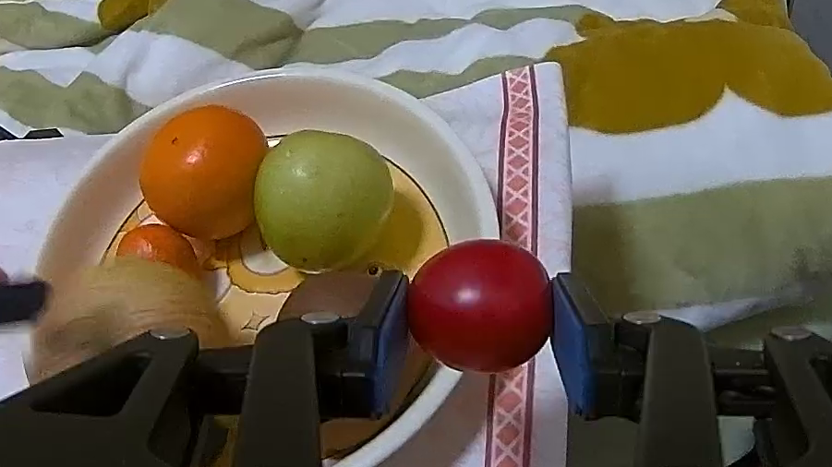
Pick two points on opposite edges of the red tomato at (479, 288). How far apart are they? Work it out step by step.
Actual span ≈ 2.6 cm
Opposite edges: (479, 240), (479, 371)
Span in pixels = 371 - 240 = 131 px
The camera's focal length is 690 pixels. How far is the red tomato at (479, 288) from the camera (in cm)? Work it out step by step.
Depth = focal length × actual span / span in pixels = 690 × 2.6 / 131 = 13.7 cm
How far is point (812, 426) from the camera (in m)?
0.07
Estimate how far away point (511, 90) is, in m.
0.36
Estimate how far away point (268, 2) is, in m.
0.68
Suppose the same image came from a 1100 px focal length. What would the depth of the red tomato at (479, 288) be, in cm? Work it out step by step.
Depth = focal length × actual span / span in pixels = 1100 × 2.6 / 131 = 21.8 cm
